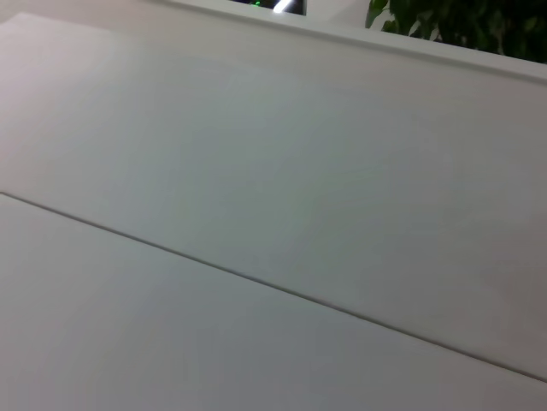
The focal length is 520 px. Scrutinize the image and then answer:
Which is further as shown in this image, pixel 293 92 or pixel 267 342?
pixel 293 92

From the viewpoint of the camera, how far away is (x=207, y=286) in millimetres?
513

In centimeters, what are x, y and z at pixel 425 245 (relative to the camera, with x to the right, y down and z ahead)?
(15.6, 4.1, 55.5)

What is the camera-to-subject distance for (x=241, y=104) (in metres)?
0.689

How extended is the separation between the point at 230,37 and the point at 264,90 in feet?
0.439

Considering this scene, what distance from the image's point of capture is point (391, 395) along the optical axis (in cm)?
45.4

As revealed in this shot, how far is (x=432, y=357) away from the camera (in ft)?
1.568

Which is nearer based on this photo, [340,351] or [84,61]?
[340,351]

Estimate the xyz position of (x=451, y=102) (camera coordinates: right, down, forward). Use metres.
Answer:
(0.235, -0.142, 0.711)

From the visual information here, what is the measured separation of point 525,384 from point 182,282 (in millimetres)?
329

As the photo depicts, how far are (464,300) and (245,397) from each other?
235 millimetres

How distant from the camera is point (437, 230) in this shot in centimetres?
56.8

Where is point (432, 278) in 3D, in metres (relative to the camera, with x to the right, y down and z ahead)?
(0.156, 0.073, 0.530)

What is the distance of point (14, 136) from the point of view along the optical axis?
0.634 metres

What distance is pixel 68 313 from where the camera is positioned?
48.4 cm

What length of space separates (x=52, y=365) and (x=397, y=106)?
512mm

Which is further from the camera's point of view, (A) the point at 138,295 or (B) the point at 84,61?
(B) the point at 84,61

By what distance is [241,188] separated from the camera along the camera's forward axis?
59.6cm

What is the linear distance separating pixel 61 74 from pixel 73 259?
1.020 feet

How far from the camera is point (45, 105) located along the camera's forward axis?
0.671m

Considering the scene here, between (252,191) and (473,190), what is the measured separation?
25.7cm
